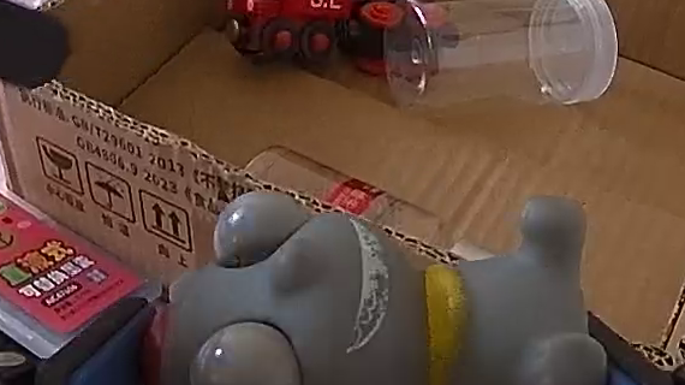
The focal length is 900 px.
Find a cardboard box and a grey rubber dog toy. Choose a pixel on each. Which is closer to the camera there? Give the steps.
Cardboard box: pixel (659, 126), depth: about 39.6 cm
Grey rubber dog toy: pixel (311, 360), depth: about 10.6 cm
Comparison: 10.6 < 39.6
Answer: grey rubber dog toy
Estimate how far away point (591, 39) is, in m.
0.37
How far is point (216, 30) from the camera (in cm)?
42.0
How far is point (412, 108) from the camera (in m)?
0.39
